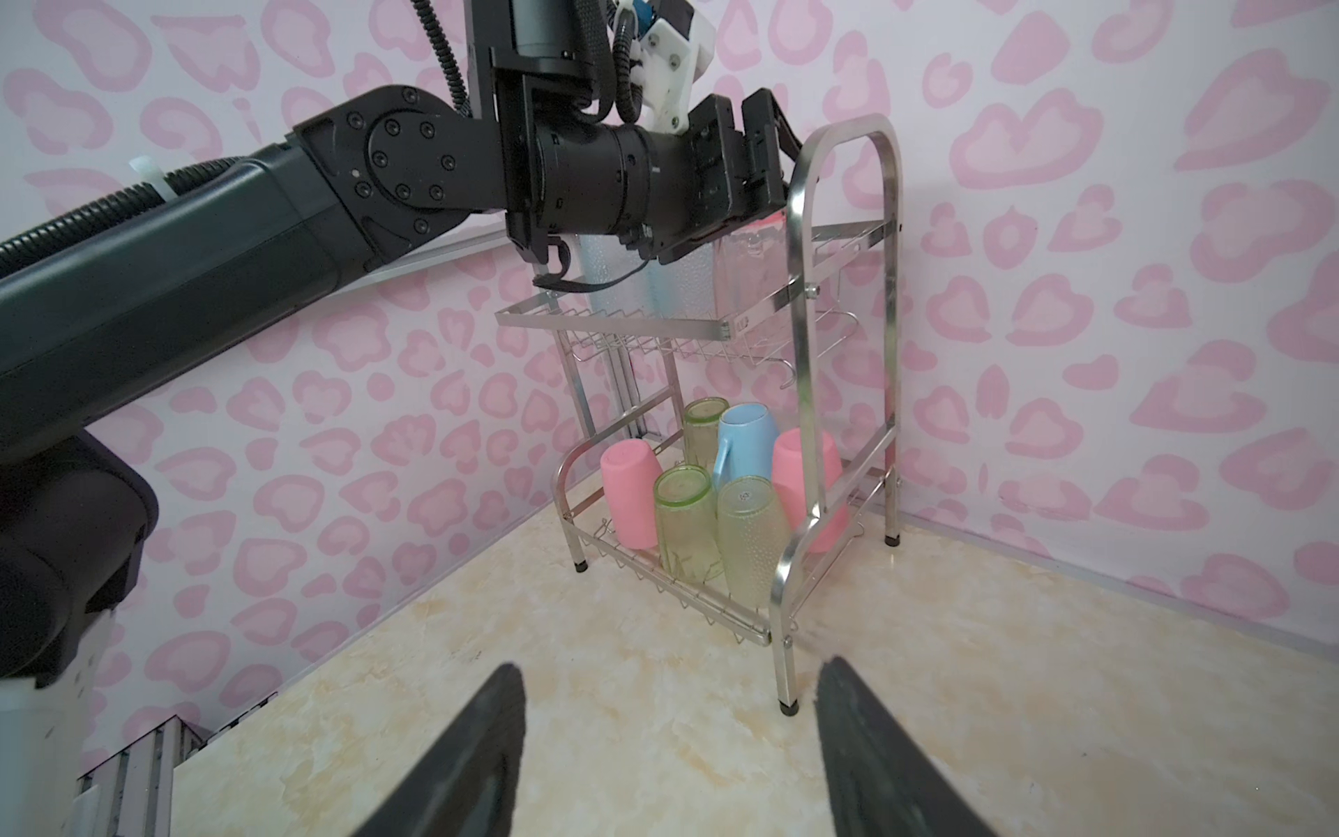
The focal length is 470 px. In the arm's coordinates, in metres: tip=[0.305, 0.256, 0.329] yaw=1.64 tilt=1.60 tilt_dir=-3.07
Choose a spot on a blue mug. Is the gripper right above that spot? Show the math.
Blue mug: pixel (750, 431)
Spot straight below the gripper: below the image
Error right in the image ~ 0.064 m
Error up in the image ~ 0.404 m
Image right, in the arm's axes = (cos(yaw), sin(yaw)) = (cos(1.64), sin(1.64)) = (-0.069, 0.998)
Image up, in the arm's axes = (-sin(yaw), cos(yaw)) = (-0.998, -0.069)
Move = error right * image right + error up * image up = 0.064 * (-0.069, 0.998) + 0.404 * (-0.998, -0.069) = (-0.408, 0.036) m
Target = tip + move = (0.305, 0.256) + (-0.408, 0.036) = (-0.103, 0.292) m
Distance to move = sqrt((-0.408)**2 + 0.036**2) = 0.410 m
Lined up (within 0.02 m)? 0.410 >= 0.02, so no
